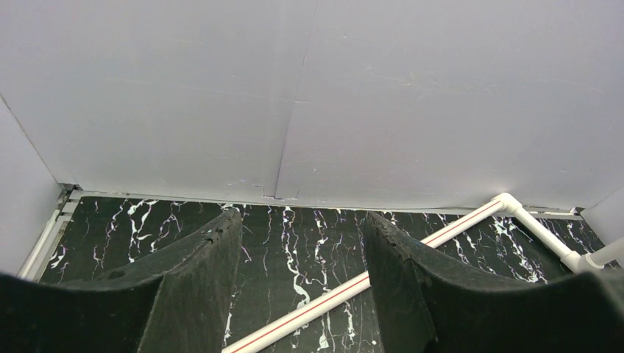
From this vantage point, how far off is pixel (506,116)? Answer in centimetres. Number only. 54
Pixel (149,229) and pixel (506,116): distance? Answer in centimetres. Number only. 64
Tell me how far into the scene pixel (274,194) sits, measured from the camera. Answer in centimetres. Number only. 63
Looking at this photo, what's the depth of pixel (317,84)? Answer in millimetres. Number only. 457
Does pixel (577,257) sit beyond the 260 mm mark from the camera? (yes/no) Yes
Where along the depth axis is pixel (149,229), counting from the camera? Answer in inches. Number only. 21
